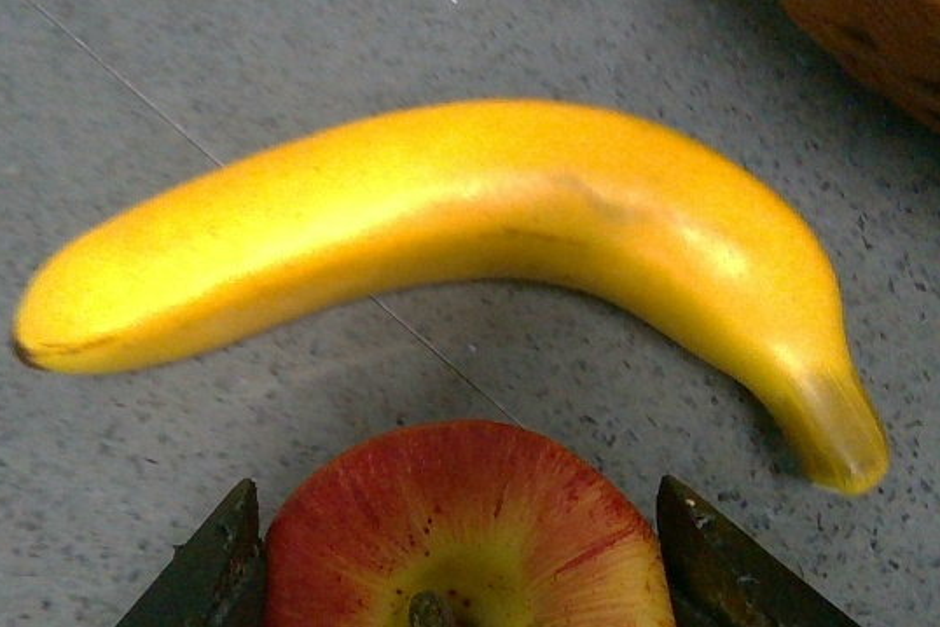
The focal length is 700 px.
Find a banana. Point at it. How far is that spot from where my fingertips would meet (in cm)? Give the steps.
Where the fingertips would meet: at (442, 490), depth: about 10.2 cm
Banana: at (594, 201), depth: about 14.2 cm
Forward = object depth - fingertip depth = 14.2 - 10.2 = 4.0 cm
Right of the fingertips: about 3.5 cm
Down from the fingertips: about -5.0 cm
Total distance = sqrt(forward^2 + right^2 + down^2) = sqrt(4.0^2 + 3.5^2 + (-5.0)^2) = 7.3 cm
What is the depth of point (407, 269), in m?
0.160
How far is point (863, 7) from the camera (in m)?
0.148
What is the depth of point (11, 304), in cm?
19.9
